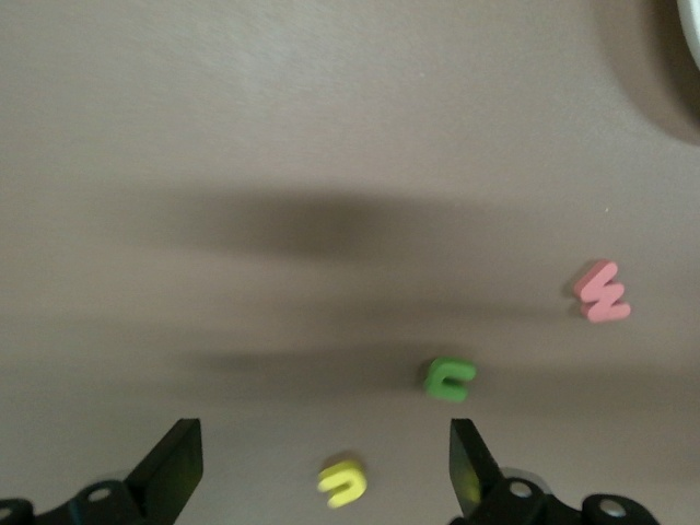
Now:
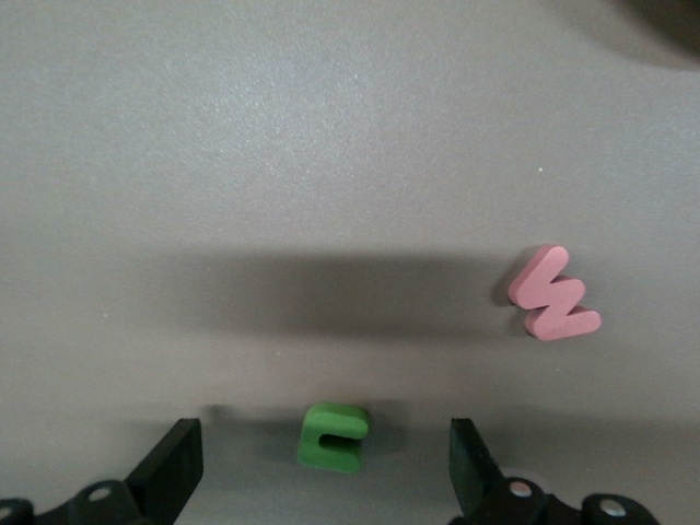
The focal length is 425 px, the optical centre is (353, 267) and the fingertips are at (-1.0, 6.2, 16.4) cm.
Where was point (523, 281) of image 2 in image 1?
[586, 284]
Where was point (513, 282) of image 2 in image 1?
[578, 283]
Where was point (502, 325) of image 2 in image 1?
[565, 310]
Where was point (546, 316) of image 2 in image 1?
[596, 307]
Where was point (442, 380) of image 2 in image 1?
[522, 343]
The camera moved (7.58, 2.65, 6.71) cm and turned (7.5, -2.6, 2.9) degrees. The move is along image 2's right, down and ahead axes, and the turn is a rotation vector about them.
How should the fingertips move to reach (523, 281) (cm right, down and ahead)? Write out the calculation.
Match in image 1: (586, 284)
Lens distortion: small
With the camera's turn undone = (586, 284) rotated by (-7.5, 2.6, -2.9) degrees = (617, 329)
Parallax in x = 617 − 523 = 94 px
Pixels from centre = 617 − 353 = 264 px
Depth = (focal length × move right − pixels from centre × move ahead) / parallax = (425 × 7.58 − 264 × 6.71) / 94 = (3221.5 − 1771.44) / 94 = 1450.06 / 94 = 15.4 cm
Right of the camera = (x − centre x) × depth / focal length = (523 − 353) × 15.4 / 425 = 6.2 cm
Down from the camera = (y − centre y) × depth / focal length = (281 − 267) × 15.4 / 425 = 0.5 cm
From the fingertips = (right, down, depth) − fingertips = (6.2, 0.5, 15.4) − (-1.0, 6.2, 16.4) = (7.2, -5.7, -1.0) cm
Between the fingers? no
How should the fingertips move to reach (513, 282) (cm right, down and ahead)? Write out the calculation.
Match in image 1: (578, 283)
Lens distortion: small
With the camera's turn undone = (578, 283) rotated by (-7.5, 2.6, -2.9) degrees = (608, 328)
Parallax in x = 608 − 513 = 95 px
Pixels from centre = 608 − 353 = 255 px
Depth = (focal length × move right − pixels from centre × move ahead) / parallax = (425 × 7.58 − 255 × 6.71) / 95 = (3221.5 − 1711.05) / 95 = 1510.45 / 95 = 15.9 cm
Right of the camera = (x − centre x) × depth / focal length = (513 − 353) × 15.9 / 425 = 6.0 cm
Down from the camera = (y − centre y) × depth / focal length = (282 − 267) × 15.9 / 425 = 0.6 cm
From the fingertips = (right, down, depth) − fingertips = (6.0, 0.6, 15.9) − (-1.0, 6.2, 16.4) = (7.0, -5.6, -0.5) cm
Between the fingers? no
